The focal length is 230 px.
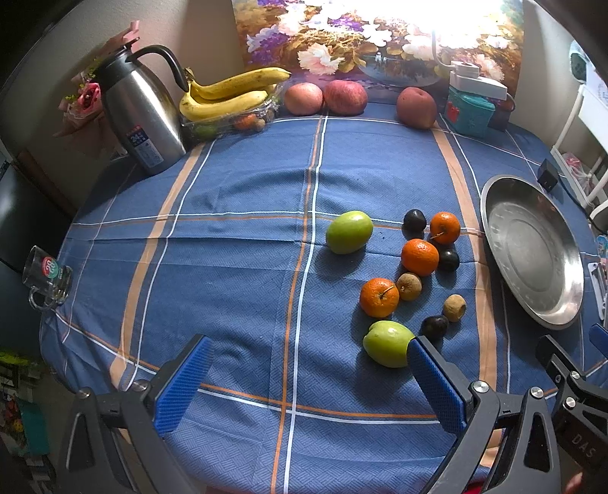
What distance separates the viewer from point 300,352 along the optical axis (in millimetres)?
208

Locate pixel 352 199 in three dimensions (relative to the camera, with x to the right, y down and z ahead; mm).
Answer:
(55, -83, 274)

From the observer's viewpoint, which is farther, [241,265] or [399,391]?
[241,265]

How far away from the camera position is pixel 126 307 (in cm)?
24.8

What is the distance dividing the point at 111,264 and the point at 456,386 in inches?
17.31

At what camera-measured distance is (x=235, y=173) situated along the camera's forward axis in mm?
317

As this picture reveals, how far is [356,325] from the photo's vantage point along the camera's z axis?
215mm

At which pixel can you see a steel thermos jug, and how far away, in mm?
(140,110), 248 mm

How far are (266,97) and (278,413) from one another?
0.46m

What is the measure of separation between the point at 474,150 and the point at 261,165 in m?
0.37

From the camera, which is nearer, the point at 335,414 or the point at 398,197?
the point at 335,414

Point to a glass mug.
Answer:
[47,279]

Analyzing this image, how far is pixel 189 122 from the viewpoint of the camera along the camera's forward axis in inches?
12.91

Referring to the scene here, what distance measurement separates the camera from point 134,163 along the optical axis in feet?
1.32

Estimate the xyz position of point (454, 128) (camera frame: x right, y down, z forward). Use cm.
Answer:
(28.8, -27.2, 32.9)

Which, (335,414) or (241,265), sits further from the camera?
(241,265)

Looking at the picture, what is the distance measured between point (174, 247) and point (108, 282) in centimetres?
14.6

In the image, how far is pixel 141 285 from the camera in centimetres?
26.0

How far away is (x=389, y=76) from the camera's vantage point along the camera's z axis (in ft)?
1.05
